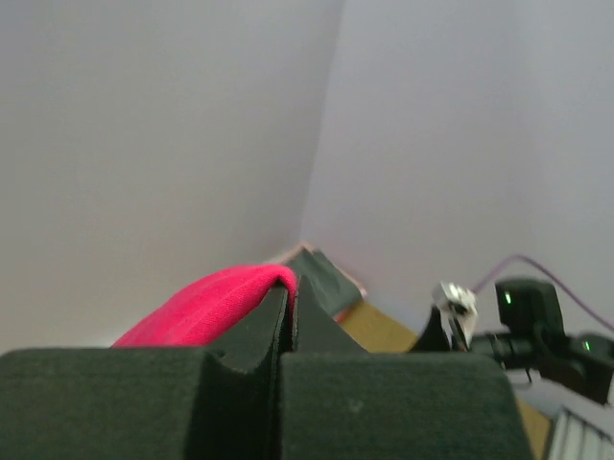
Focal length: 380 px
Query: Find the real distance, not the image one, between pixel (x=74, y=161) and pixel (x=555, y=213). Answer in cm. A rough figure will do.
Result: approx. 80 cm
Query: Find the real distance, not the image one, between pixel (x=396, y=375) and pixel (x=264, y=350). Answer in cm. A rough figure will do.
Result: approx. 5 cm
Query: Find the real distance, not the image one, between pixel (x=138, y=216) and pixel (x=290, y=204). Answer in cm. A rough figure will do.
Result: approx. 43 cm
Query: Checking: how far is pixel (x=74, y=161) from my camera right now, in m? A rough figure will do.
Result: approx. 0.52 m
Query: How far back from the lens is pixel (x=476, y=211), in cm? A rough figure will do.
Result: approx. 77 cm
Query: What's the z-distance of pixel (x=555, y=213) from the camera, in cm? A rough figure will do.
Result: approx. 68 cm
